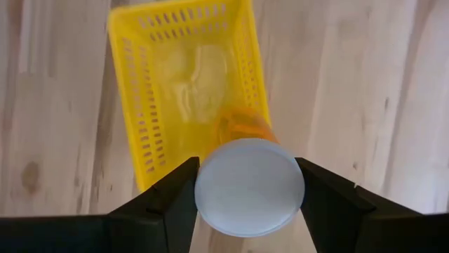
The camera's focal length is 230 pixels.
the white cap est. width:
3.8cm
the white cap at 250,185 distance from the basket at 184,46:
18.3cm
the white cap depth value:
7.9cm
